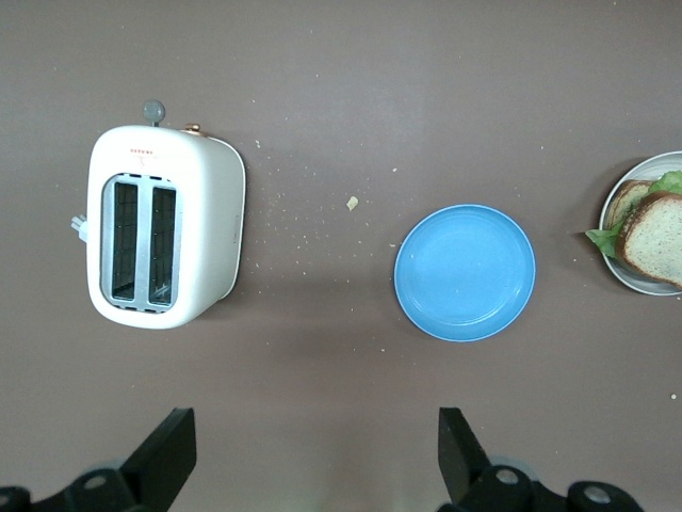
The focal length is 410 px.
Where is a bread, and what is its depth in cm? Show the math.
Location: (650, 237)
Edge pixels: (648, 195), (648, 276)
Size in the image = 276 − 195 = 81 px
Actual size ≈ 10.7 cm
Distance = focal length × actual size ÷ size in the image = 410 × 10.7 ÷ 81 = 54.2 cm
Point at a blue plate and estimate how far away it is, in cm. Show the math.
Location: (465, 264)
Edge pixels: (394, 273), (534, 273)
Size in the image = 534 − 394 = 140 px
Actual size ≈ 19.8 cm
Distance = focal length × actual size ÷ size in the image = 410 × 19.8 ÷ 140 = 58.0 cm
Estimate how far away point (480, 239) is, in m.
0.589
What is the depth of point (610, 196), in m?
0.559
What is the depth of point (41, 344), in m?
0.645
